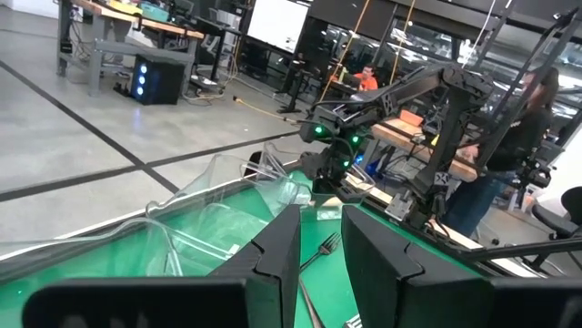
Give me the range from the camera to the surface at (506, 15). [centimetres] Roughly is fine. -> 373
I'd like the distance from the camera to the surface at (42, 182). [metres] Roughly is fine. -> 1.62
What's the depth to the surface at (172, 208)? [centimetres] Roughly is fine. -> 50
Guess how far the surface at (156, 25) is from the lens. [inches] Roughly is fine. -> 115
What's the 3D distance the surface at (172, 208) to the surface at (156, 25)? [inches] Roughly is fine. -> 121
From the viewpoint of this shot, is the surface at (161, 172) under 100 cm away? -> nope
